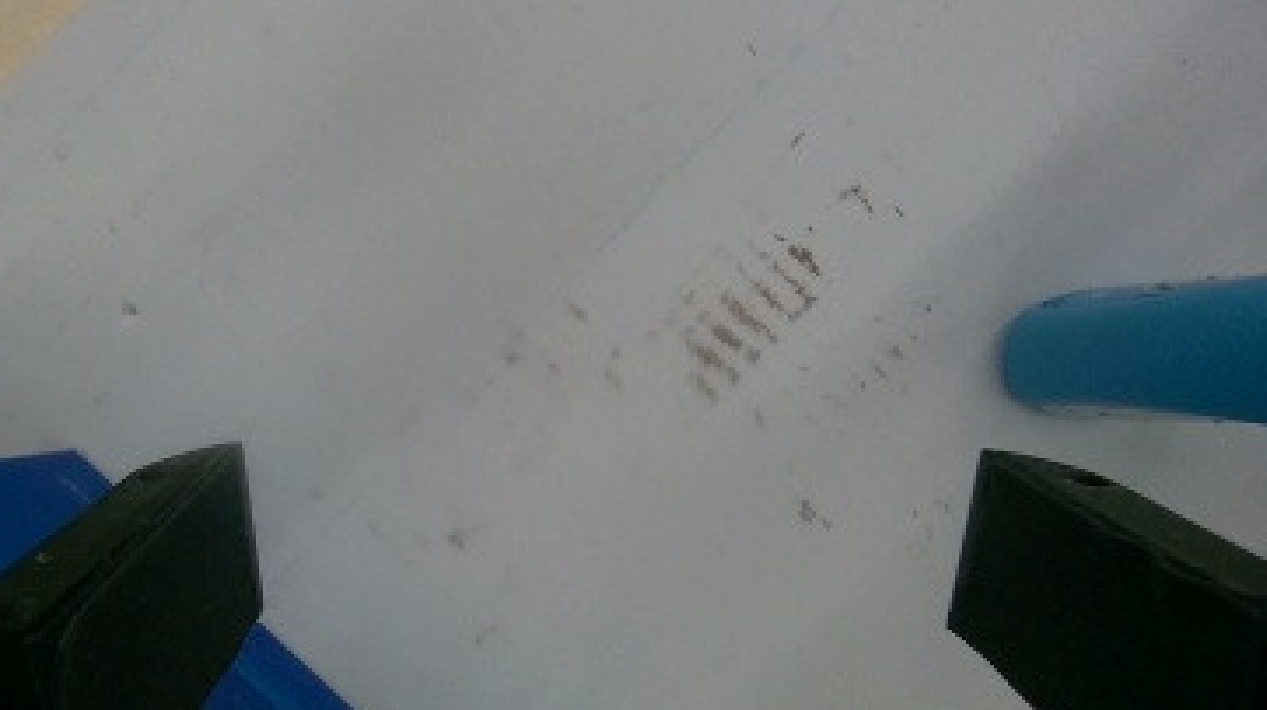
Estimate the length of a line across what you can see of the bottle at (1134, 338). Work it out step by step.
Physical size ≈ 4.2 cm
Edge pixels: (1134, 288), (1134, 407)
Size in the image = 407 - 288 = 119 px
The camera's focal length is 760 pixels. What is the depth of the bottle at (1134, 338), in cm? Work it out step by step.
Distance = focal length · physical size / size in the image = 760 · 4.2 / 119 = 26.8 cm
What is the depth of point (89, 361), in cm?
29.5
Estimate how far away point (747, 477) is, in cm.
31.1
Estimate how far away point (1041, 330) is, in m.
0.295
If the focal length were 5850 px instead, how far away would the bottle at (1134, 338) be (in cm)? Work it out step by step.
Distance = focal length · physical size / size in the image = 5850 · 4.2 / 119 = 206.5 cm
